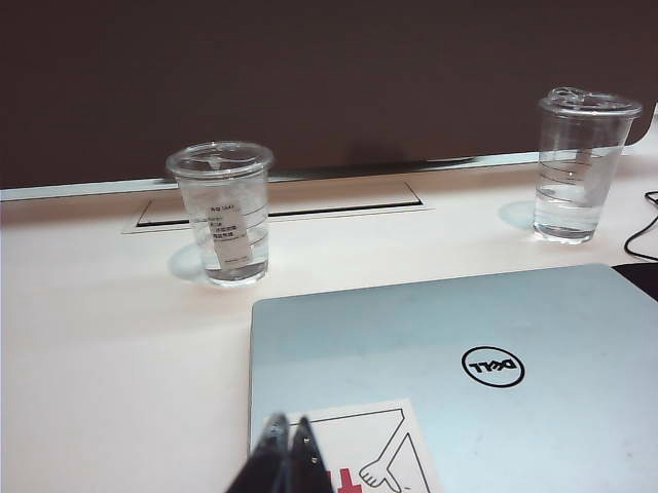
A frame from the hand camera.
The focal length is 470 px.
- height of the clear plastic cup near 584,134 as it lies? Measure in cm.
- 14.9 cm.
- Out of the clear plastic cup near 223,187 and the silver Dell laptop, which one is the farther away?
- The clear plastic cup.
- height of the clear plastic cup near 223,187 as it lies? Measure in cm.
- 12.2 cm.
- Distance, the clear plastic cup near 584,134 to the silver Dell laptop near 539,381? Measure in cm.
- 27.0 cm.
